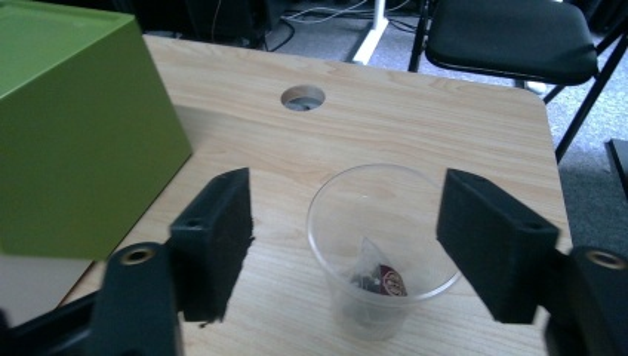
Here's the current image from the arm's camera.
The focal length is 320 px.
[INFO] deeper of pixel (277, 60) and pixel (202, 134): Pixel (277, 60)
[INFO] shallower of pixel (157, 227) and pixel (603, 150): Pixel (157, 227)
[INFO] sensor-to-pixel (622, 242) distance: 87 centimetres
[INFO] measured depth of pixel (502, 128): 31 centimetres
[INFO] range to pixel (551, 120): 119 centimetres
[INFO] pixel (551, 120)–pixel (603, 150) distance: 18 centimetres
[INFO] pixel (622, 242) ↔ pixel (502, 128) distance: 89 centimetres
